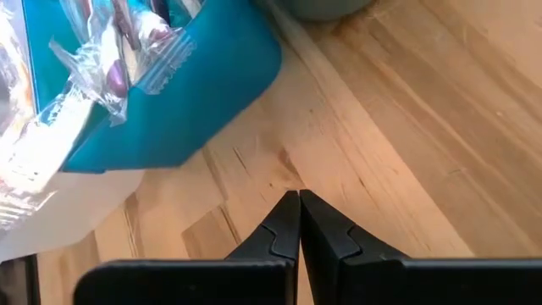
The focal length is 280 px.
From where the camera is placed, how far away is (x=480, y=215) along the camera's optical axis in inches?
3.86

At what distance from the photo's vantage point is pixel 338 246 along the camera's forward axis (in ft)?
0.205

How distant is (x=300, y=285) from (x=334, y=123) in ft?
0.259

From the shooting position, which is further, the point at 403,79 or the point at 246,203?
the point at 246,203

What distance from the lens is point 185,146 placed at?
161 millimetres

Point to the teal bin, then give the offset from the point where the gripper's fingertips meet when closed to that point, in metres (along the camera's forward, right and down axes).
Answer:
(174, 80), offset (0.007, -0.054, -0.049)

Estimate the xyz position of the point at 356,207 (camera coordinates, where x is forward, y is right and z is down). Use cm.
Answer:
(12.1, 3.6, 2.5)

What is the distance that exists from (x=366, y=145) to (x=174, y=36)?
9.2cm

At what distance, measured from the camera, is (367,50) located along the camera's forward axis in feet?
0.430

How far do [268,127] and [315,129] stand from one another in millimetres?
28

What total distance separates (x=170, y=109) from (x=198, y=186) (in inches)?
2.32

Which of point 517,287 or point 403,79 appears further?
point 403,79

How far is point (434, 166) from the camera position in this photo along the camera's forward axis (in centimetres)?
10.9

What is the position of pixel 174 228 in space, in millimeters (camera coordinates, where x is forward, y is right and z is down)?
(175, -66, 49)

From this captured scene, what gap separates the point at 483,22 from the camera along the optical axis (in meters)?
0.108

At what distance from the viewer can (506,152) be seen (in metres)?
0.098

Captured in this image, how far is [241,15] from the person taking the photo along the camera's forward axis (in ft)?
0.375

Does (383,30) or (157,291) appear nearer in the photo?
(157,291)
